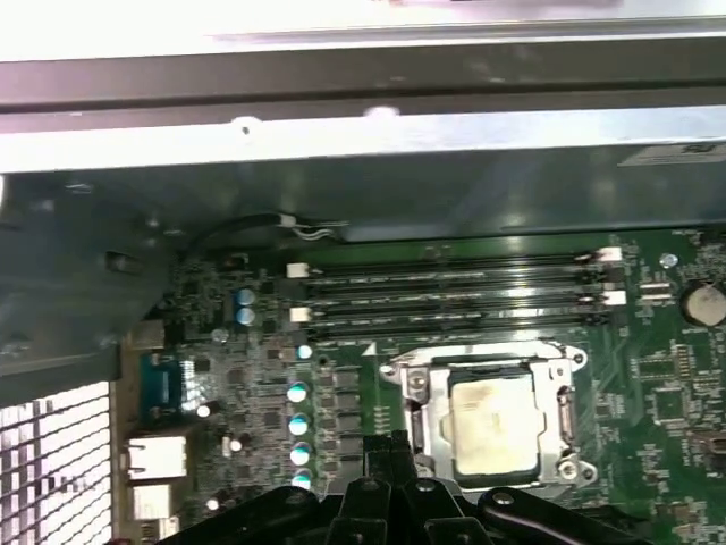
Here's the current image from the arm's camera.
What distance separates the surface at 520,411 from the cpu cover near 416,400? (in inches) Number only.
1.9
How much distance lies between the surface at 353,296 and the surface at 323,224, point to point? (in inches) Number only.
1.6
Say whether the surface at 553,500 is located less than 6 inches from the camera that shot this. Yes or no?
No
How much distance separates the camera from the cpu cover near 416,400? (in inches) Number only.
8.5
